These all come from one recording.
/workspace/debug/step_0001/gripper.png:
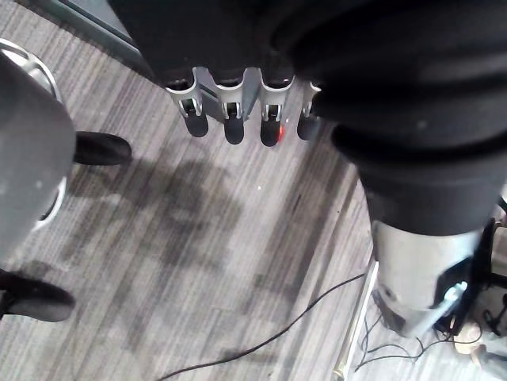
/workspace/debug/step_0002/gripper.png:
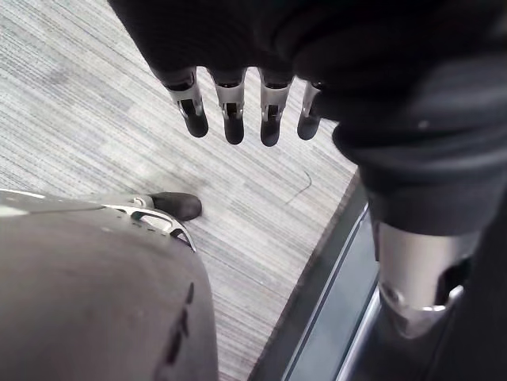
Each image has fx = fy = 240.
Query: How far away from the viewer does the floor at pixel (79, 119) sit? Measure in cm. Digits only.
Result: 51.3
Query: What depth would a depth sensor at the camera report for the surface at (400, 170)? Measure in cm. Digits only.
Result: 5.8
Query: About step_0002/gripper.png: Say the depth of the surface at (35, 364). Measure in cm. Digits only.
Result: 6.8
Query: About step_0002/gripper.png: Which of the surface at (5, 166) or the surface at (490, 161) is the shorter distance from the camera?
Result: surface at (490, 161)
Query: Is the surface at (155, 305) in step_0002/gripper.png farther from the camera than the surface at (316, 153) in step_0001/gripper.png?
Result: No
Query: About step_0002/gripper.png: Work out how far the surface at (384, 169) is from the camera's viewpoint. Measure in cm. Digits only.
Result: 6.1
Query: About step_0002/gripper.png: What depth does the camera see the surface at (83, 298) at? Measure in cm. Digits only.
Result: 10.0
